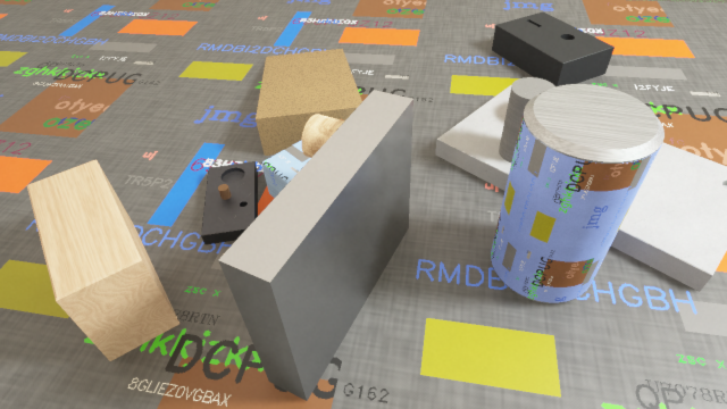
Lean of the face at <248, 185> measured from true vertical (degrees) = 89
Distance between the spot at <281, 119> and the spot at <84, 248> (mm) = 187
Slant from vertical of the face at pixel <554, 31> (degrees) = 89
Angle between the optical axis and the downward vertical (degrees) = 46
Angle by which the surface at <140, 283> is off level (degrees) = 90
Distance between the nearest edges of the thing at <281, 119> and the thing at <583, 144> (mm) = 154
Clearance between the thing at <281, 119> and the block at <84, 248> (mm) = 122
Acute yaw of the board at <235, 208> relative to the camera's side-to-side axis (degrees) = 80
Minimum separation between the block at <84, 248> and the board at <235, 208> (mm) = 38
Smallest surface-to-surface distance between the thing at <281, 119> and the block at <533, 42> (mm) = 171
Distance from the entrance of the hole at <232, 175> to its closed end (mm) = 4
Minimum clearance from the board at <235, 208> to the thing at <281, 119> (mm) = 20
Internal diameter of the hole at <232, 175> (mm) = 20
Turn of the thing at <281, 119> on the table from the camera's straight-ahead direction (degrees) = 6
